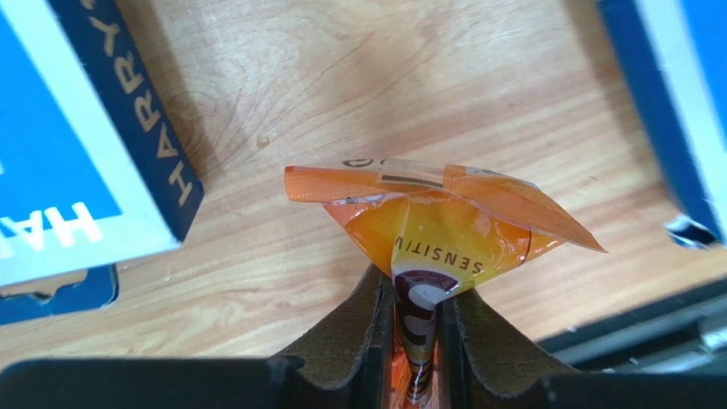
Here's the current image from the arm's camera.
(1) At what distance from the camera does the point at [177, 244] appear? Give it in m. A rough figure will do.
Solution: About 0.16 metres from the camera.
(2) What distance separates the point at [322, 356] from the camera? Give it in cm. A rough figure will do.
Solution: Roughly 8 centimetres from the viewpoint.
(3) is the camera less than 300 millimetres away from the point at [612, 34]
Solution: Yes.
